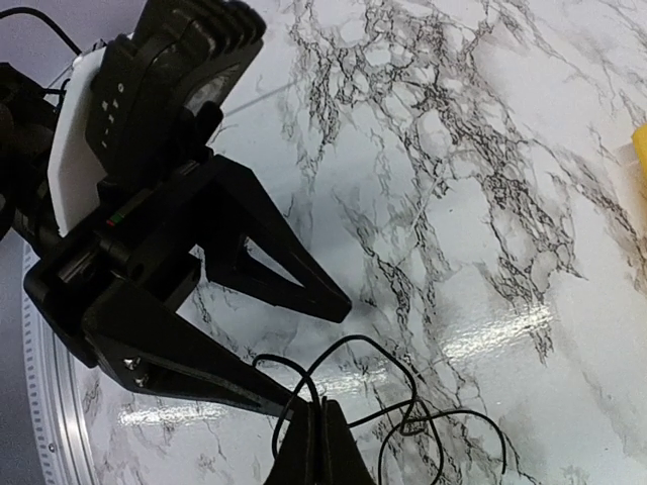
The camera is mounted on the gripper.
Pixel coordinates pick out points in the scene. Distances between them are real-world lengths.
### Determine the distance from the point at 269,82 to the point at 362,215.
15.5 cm.

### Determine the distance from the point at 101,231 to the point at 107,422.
24.4 cm.

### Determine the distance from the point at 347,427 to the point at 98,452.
30.7 cm.

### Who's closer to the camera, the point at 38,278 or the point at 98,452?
The point at 38,278.

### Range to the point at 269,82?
28.7 cm.

